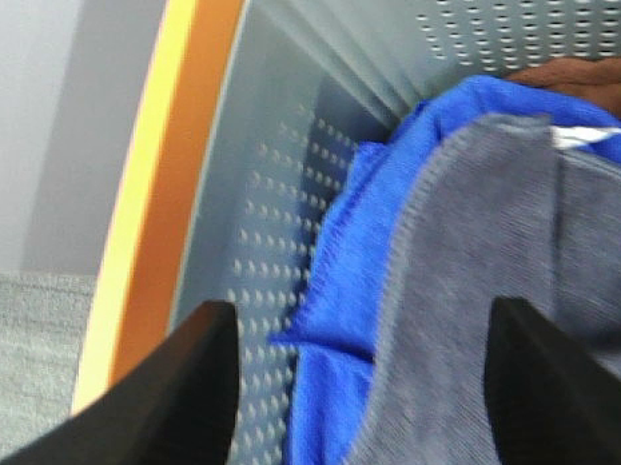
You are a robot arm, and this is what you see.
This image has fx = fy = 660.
Prompt: fingertips—the grey perforated basket at (390,2) distance?
Response: approximately 15.0 cm

